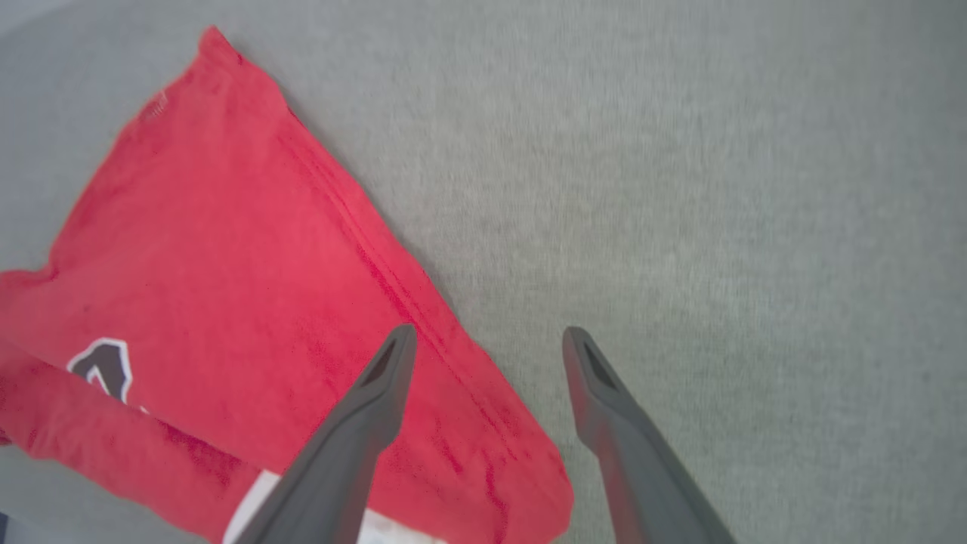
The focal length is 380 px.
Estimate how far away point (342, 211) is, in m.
0.188
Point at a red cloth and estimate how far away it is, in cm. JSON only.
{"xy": [230, 265], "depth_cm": 19.6}
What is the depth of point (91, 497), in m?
0.201
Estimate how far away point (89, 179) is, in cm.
25.1
